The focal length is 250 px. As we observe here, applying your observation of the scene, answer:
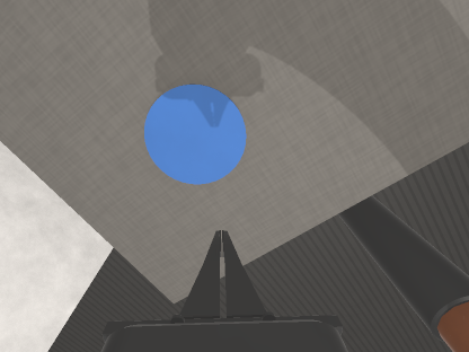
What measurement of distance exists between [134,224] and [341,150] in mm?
246

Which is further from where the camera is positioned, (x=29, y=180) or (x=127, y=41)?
(x=29, y=180)

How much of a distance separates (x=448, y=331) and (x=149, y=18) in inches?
19.34

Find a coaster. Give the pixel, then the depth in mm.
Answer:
[195, 133], 248 mm

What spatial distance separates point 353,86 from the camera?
0.241 metres

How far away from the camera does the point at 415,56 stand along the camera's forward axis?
23.2cm

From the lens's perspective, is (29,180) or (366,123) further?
(29,180)

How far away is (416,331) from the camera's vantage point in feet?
4.560

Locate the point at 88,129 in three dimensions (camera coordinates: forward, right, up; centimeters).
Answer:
(24.6, -14.9, 4.7)

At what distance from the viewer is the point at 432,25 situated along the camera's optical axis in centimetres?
22.3

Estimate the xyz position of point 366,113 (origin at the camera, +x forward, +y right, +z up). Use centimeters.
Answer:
(25.1, 13.1, 6.3)

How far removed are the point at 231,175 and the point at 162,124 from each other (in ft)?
0.296

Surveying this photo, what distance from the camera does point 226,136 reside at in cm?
25.0

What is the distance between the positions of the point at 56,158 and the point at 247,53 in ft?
0.737

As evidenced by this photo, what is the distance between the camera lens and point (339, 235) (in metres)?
1.130

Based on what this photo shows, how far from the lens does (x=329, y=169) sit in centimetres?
27.4

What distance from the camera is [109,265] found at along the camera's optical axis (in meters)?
1.153
